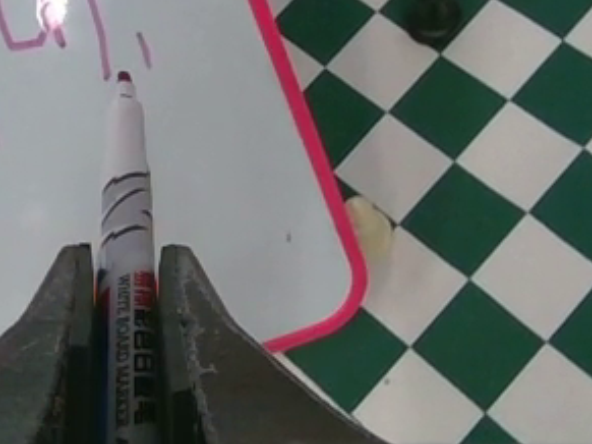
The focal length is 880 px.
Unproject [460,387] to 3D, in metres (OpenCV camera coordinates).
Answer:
(0.062, 0.064, 0.366)

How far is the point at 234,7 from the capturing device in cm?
29.5

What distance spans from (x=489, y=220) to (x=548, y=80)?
0.228 feet

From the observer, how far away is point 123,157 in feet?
0.54

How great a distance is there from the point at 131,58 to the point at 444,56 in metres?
0.17

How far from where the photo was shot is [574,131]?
1.285ft

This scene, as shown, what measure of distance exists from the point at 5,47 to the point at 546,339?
0.774 ft

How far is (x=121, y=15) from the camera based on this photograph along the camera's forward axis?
29.1cm

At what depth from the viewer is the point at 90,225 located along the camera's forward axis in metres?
0.32

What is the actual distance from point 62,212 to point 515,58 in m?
0.21

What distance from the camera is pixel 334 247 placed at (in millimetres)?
340

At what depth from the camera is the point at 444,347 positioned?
0.37m

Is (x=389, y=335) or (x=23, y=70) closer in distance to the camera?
(x=23, y=70)

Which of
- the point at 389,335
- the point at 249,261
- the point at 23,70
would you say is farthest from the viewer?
the point at 389,335

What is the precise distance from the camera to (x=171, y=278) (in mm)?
123

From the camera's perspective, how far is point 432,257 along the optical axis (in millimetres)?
383

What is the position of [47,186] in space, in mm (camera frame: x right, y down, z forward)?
(-91, -13, 312)

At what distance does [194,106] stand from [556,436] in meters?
0.19

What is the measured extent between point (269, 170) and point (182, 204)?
0.03 meters

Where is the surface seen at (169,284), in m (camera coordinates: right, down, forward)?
(-0.018, 0.008, 0.121)

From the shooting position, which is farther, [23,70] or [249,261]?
[249,261]

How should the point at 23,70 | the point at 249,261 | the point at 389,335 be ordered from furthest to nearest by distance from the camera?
the point at 389,335, the point at 249,261, the point at 23,70
